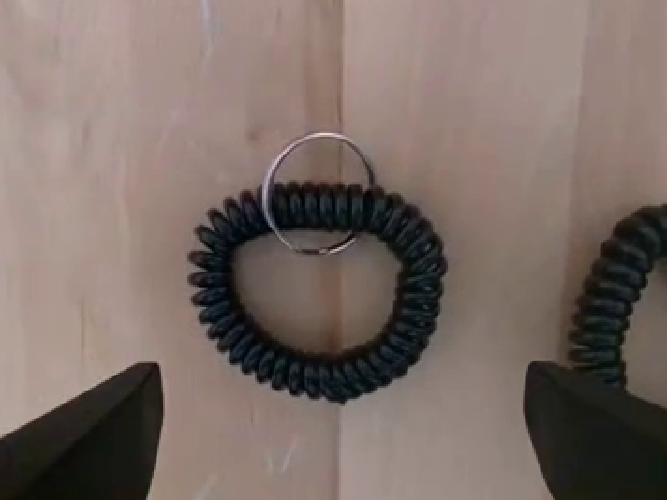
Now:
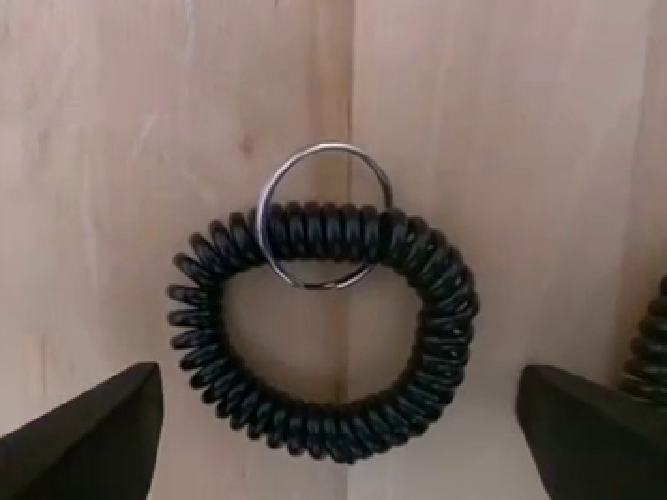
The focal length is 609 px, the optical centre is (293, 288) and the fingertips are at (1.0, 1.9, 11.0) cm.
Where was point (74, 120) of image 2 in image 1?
[111, 117]
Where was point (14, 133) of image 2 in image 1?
[61, 129]
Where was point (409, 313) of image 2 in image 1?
[390, 273]
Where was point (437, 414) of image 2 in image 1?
[414, 359]
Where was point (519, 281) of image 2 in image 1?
[481, 246]
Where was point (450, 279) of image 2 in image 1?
[421, 245]
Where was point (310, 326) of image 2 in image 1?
[307, 284]
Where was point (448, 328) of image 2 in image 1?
[421, 285]
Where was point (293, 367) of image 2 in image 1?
[293, 320]
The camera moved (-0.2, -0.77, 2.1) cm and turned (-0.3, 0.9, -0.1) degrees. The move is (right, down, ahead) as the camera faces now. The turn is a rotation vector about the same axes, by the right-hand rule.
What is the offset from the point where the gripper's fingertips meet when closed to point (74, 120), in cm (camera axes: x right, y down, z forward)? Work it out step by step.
Match in image 1: (111, 117)
Lens distortion: small
Corrected for the turn = (111, 117) rotated by (0.3, -0.9, 0.1) degrees = (101, 112)
Shift in x = 101 − 74 = 27 px
Pixels from centre = 101 − 293 = -192 px
Depth = (focal length × move right − pixels from centre × move ahead) / shift = (609 × (-0.2) − (-192) × 2.1) / 27 = (-121.8 − (-403.2)) / 27 = 281.4 / 27 = 10.4 cm
Right of the camera = (x − centre x) × depth / focal length = (74 − 293) × 10.4 / 609 = -3.7 cm
Down from the camera = (y − centre y) × depth / focal length = (120 − 288) × 10.4 / 609 = -2.9 cm
From the fingertips = (right, down, depth) − fingertips = (-3.7, -2.9, 10.4) − (1.0, 1.9, 11.0) = (-4.7, -4.8, -0.6) cm
Would the fingertips close on that exact spot? no
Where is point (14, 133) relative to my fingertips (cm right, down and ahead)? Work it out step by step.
Match in image 1: (61, 129)
Lens distortion: small
Corrected for the turn = (61, 129) rotated by (0.3, -0.9, 0.1) degrees = (50, 124)
Shift in x = 50 − 14 = 36 px
Pixels from centre = 50 − 293 = -243 px
Depth = (focal length × move right − pixels from centre × move ahead) / shift = (609 × (-0.2) − (-243) × 2.1) / 36 = (-121.8 − (-510.3)) / 36 = 388.5 / 36 = 10.8 cm
Right of the camera = (x − centre x) × depth / focal length = (14 − 293) × 10.8 / 609 = -4.9 cm
Down from the camera = (y − centre y) × depth / focal length = (133 − 288) × 10.8 / 609 = -2.7 cm
From the fingertips = (right, down, depth) − fingertips = (-4.9, -2.7, 10.8) − (1.0, 1.9, 11.0) = (-5.9, -4.6, -0.2) cm
Would the fingertips close on that exact spot? no
